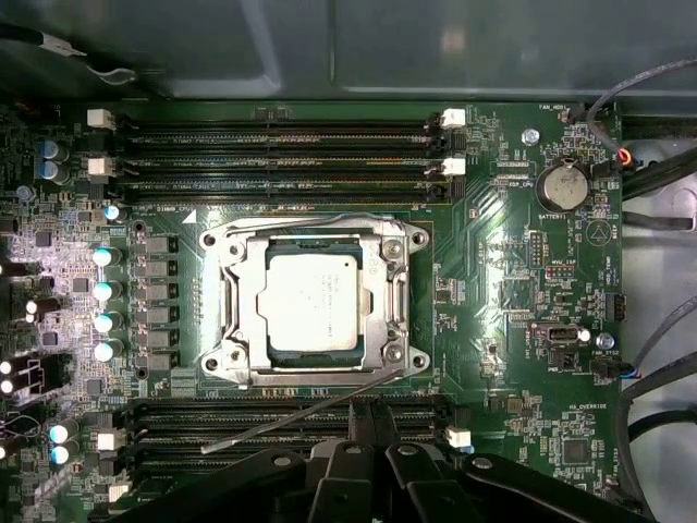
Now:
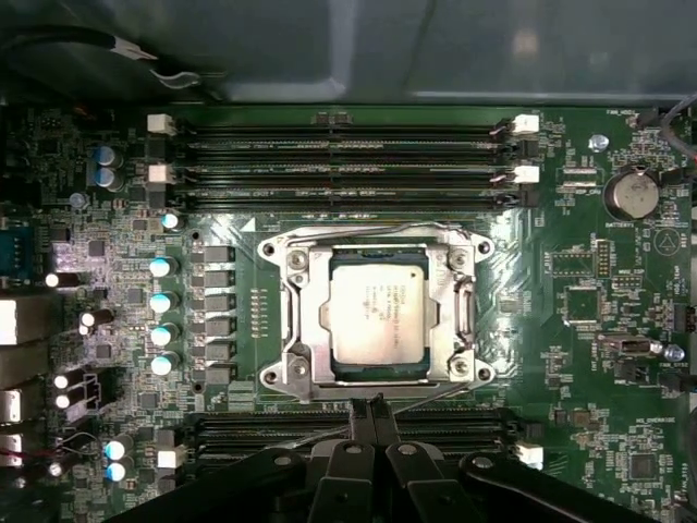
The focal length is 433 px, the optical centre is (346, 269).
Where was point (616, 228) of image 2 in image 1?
[549, 219]
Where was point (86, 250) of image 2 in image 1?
[33, 240]
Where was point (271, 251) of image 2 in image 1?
[212, 241]
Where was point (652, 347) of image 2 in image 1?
[580, 334]
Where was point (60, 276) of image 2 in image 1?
[7, 266]
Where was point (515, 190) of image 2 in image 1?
[446, 182]
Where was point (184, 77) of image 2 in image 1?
[120, 74]
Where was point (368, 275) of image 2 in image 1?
[303, 264]
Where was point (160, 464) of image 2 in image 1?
[100, 447]
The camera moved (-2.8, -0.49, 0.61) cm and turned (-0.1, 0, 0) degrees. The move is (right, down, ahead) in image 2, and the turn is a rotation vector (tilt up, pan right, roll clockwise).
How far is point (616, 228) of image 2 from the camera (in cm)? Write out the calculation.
Same point in image 1: (549, 219)
Lens distortion: small
Without the rotation = (549, 219) rotated by (0.1, 0, 0) degrees = (549, 218)
Disparity in x = 549 - 616 = -67 px
Pixels from centre = 549 - 346 = 203 px
Depth = (focal length · move right - pixels from centre · move ahead) / disparity = (433 · (-2.8) - 203 · 0.61) / (-67) = (-1212.4 - 123.83) / (-67) = -1336.23 / (-67) = 19.9 cm
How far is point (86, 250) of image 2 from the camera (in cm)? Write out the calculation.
Same point in image 1: (33, 240)
Lens distortion: small
Without the rotation = (33, 240) rotated by (0.1, 0, 0) degrees = (33, 239)
Disparity in x = 33 - 86 = -53 px
Pixels from centre = 33 - 346 = -313 px
Depth = (focal length · move right - pixels from centre · move ahead) / disparity = (433 · (-2.8) - (-313) · 0.61) / (-53) = (-1212.4 - (-190.93)) / (-53) = -1021.47 / (-53) = 19.3 cm
